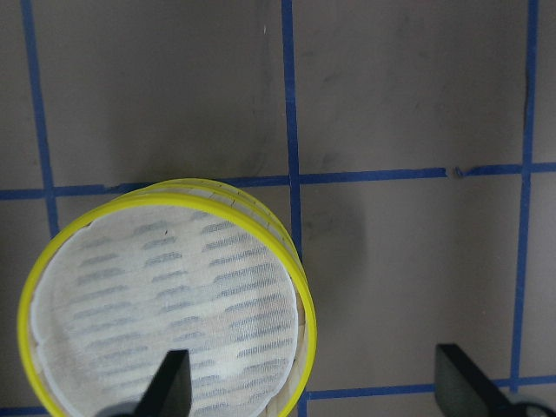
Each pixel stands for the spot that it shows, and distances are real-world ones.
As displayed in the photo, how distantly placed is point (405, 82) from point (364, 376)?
0.313m

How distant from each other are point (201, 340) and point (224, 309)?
0.111 ft

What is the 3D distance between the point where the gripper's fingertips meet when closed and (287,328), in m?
0.179

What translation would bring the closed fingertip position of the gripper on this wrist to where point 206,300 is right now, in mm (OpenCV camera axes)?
(-74, 18, 172)

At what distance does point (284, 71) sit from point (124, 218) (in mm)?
202

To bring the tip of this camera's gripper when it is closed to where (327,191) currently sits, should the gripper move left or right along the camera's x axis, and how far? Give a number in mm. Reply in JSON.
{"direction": "right", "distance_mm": 34}

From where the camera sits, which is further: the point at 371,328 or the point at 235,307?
the point at 371,328

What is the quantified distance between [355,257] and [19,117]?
1.186ft

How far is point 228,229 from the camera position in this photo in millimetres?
322

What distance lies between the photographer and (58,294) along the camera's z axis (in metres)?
0.315

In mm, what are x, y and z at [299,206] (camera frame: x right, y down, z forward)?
(16, 1, 410)

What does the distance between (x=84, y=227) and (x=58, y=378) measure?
0.409 ft

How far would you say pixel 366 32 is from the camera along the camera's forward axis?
38.6 cm

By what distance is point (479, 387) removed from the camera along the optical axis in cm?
11.6

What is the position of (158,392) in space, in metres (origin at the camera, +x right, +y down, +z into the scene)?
(-0.036, 0.054, 0.115)

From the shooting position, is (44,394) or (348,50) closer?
(44,394)

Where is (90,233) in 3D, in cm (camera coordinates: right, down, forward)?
(-15.0, 2.1, 31.3)

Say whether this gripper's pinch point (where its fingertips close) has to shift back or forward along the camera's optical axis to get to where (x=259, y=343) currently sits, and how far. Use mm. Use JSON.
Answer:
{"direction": "forward", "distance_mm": 177}

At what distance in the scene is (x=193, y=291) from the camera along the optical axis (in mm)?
330

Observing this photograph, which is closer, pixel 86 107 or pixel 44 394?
pixel 44 394

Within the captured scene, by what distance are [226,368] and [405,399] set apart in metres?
0.226

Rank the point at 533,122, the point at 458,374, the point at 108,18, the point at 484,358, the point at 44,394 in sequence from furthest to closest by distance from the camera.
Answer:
the point at 484,358 > the point at 533,122 > the point at 108,18 > the point at 44,394 > the point at 458,374

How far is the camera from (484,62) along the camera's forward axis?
0.394 metres

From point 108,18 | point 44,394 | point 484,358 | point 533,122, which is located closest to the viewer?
point 44,394

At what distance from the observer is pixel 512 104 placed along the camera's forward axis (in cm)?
40.1

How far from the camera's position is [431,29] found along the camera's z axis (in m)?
0.387

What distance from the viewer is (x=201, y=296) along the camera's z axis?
1.087 ft
